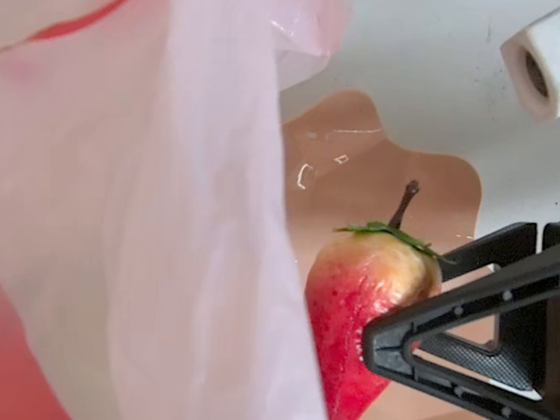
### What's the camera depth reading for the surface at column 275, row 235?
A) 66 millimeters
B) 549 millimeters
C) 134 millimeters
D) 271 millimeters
A

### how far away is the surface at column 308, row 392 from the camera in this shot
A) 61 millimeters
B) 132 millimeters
A

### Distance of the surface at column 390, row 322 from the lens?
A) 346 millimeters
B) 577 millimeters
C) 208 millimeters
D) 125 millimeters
C

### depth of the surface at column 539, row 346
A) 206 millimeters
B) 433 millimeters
A

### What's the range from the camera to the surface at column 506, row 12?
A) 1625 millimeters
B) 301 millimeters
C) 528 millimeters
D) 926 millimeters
C

